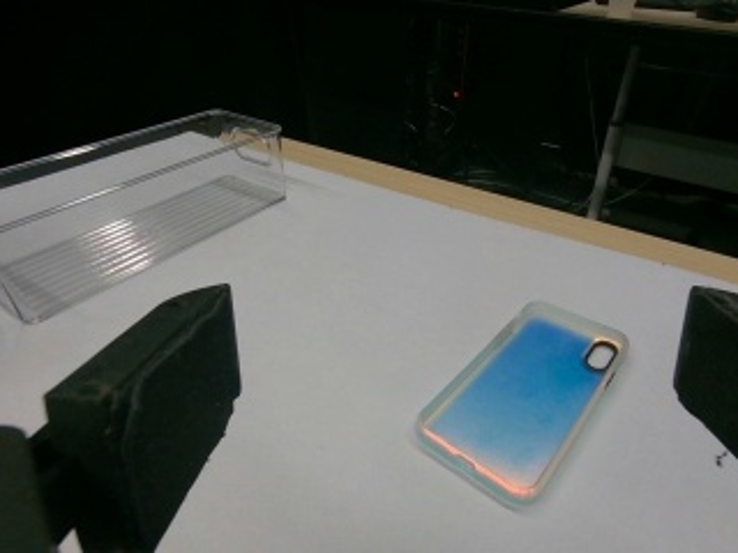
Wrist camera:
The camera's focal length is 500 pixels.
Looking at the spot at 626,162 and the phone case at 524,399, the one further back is the spot at 626,162.
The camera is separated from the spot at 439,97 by 76.9 inches.
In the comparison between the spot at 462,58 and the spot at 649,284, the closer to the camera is the spot at 649,284.
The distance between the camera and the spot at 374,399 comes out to 11.7 inches.
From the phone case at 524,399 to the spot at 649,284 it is 6.7 inches.
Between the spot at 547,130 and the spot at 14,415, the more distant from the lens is the spot at 547,130.
